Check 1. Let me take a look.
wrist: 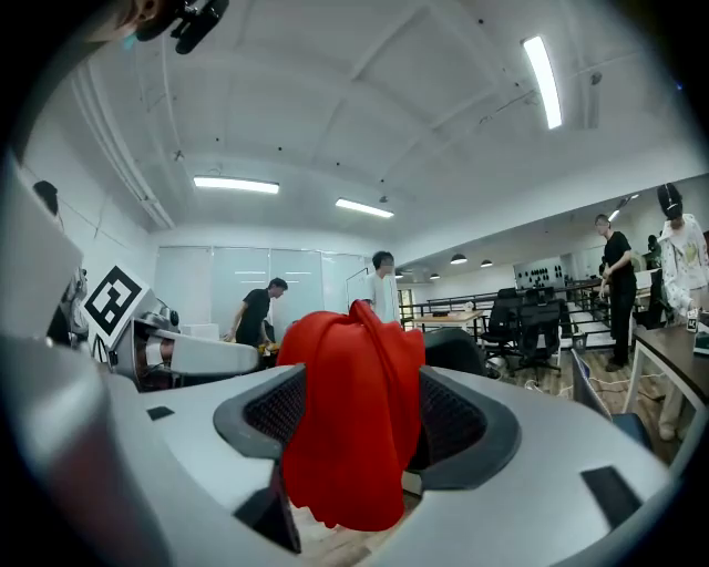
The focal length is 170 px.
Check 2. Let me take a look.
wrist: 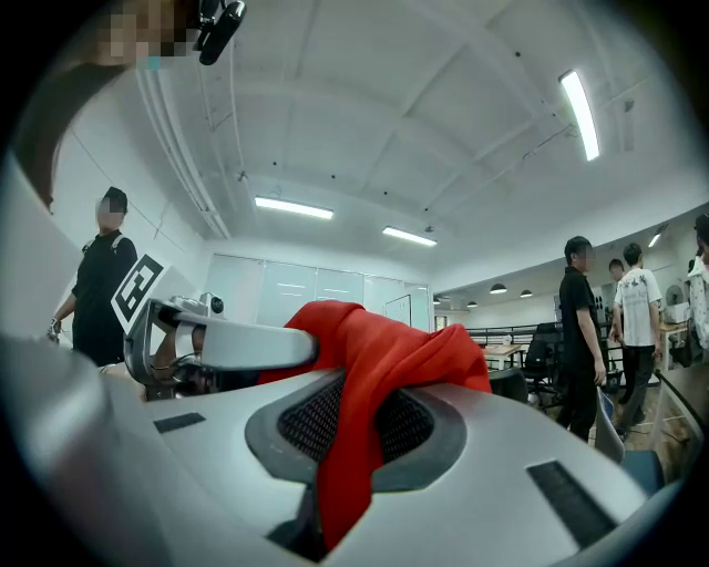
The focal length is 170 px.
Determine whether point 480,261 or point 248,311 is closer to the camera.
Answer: point 248,311
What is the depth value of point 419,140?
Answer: 6.8 ft
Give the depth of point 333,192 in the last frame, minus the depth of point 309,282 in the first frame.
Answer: -2.0 ft
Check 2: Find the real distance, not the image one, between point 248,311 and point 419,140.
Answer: 14.1 ft
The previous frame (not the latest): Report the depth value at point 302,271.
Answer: 11.8 ft
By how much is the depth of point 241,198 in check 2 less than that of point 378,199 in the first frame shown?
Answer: 2.8 ft
